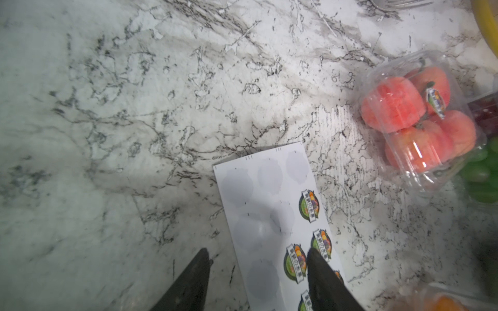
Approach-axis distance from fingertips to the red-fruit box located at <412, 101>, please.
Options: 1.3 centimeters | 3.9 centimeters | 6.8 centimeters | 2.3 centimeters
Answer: 6.8 centimeters
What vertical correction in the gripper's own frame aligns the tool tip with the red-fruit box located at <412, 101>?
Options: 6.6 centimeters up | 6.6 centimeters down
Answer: 6.6 centimeters up
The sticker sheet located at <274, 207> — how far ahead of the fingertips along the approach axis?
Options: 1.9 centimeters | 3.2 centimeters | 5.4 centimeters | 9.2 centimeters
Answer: 3.2 centimeters
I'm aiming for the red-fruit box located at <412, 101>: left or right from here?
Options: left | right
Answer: right
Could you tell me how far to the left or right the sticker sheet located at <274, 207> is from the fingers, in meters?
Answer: 0.014 meters to the right
